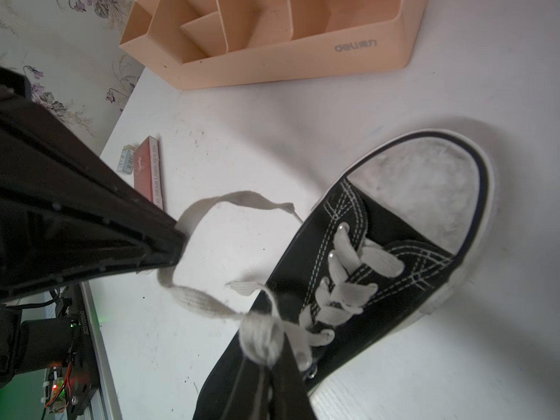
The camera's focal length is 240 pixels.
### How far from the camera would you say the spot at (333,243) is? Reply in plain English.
That's 5.9 in.

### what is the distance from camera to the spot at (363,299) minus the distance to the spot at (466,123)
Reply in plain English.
Looks like -1.0 in.

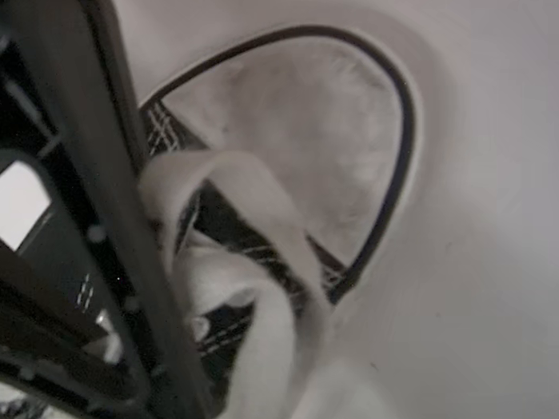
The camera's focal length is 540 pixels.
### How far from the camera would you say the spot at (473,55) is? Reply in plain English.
That's 8.0 in.

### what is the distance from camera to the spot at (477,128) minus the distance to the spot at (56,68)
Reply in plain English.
Looks like 5.2 in.

